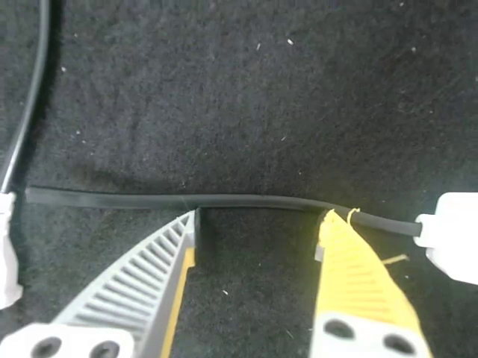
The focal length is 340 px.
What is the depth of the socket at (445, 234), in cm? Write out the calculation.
Actual size ≈ 2.7 cm
Endpoints: (445, 193), (445, 274)
Size in pixels = 274 - 193 = 81 px
Distance from the camera = focal length · actual size / size in pixels = 340 · 2.7 / 81 = 11.3 cm
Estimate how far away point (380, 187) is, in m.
0.124
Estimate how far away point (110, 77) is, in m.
0.111
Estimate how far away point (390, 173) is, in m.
0.123
